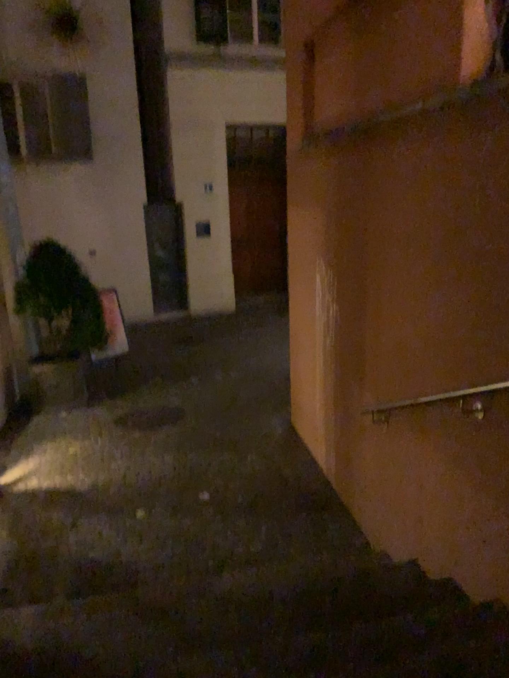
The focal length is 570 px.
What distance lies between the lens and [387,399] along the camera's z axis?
9.79 feet

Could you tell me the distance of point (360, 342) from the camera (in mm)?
3299

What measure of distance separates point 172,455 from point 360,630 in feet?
9.75

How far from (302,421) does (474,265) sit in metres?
2.85

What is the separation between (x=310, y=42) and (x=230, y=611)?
377 centimetres

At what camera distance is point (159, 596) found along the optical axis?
9.11 feet

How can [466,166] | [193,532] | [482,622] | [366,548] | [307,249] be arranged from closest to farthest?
[482,622]
[466,166]
[366,548]
[193,532]
[307,249]

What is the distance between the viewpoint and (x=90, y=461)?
15.7 ft

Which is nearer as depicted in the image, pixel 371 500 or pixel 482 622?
pixel 482 622

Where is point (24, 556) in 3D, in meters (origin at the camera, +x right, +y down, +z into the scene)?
(-1.43, 1.40, 3.52)

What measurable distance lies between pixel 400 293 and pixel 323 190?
1.29 m

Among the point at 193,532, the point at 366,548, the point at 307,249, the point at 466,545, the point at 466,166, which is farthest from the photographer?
the point at 307,249

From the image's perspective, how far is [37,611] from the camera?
266 centimetres

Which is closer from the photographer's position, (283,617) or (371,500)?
(283,617)

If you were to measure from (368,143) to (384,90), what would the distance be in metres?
0.27

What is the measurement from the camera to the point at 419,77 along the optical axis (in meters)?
2.61

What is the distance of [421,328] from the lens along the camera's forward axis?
8.38ft

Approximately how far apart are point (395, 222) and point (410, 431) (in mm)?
1016

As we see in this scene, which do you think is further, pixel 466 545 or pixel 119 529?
pixel 119 529

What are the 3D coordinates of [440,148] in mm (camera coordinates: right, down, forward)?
(761, -747, 2303)

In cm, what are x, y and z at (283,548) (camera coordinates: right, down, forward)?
(18, 131, 343)

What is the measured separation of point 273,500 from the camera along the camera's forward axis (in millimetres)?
4090

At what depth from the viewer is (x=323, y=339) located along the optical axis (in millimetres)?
3908
